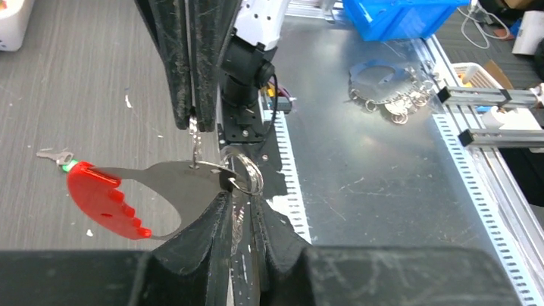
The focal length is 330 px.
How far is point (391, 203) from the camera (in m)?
0.56
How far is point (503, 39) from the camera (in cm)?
246.3
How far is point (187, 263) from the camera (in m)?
0.07
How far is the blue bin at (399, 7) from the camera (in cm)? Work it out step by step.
Physical size: about 24.3 cm
Edges: (345, 9), (454, 9)
Size in pixels = 454 - 345 = 109 px
Depth = focal length * physical size / size in pixels = 330 * 24.3 / 109 = 73.6 cm
